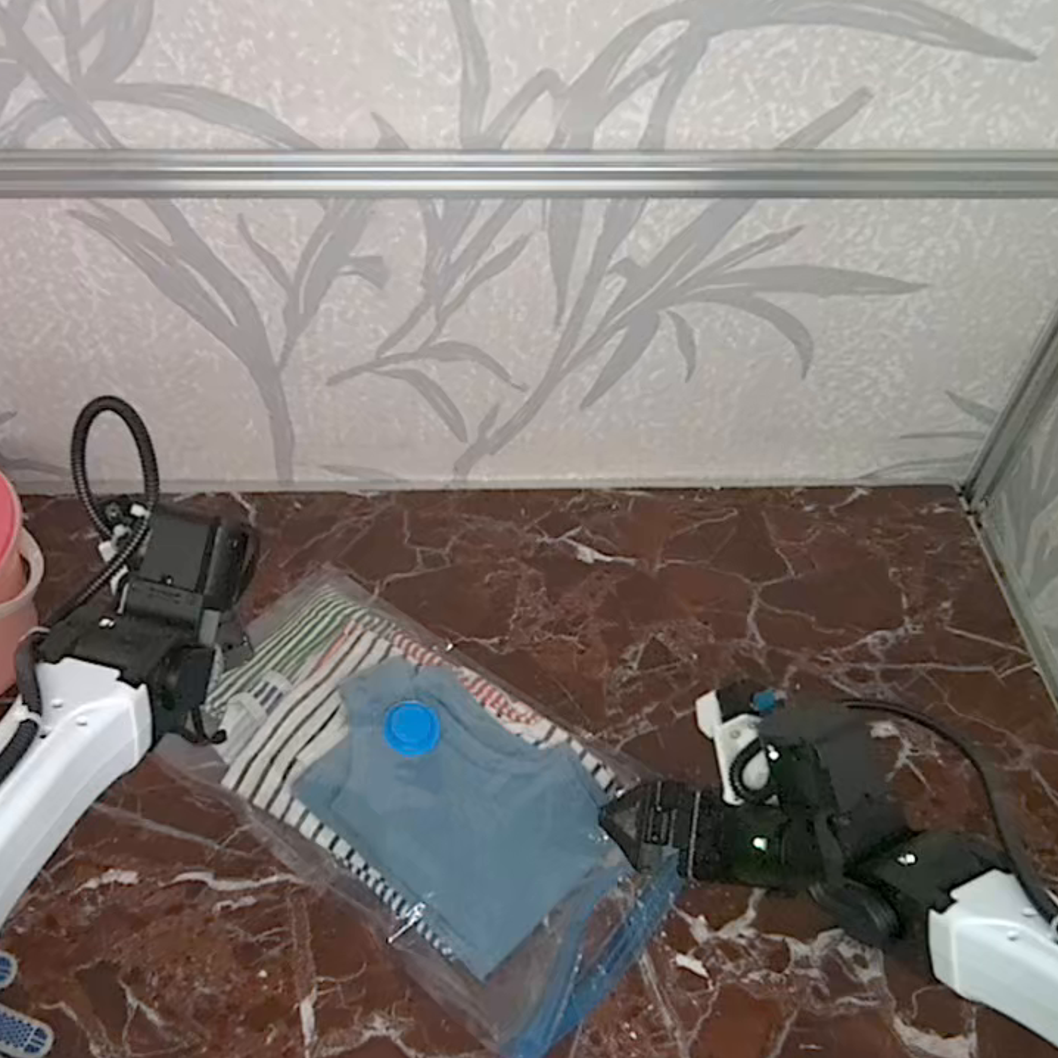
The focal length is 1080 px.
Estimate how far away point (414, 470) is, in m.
1.257
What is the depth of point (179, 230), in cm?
102.7
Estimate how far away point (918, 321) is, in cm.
111.5
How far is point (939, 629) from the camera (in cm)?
111.5
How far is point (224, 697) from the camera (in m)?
1.023
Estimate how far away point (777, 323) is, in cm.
111.5
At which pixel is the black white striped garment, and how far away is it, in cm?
(263, 743), 98.7 cm
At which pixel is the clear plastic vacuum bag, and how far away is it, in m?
(453, 815), 0.916 m
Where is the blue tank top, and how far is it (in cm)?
(487, 833), 91.8 cm
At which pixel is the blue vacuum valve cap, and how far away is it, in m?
(413, 728), 0.965 m
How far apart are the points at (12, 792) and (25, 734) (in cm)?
3.8
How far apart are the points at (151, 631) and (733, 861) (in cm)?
42.5
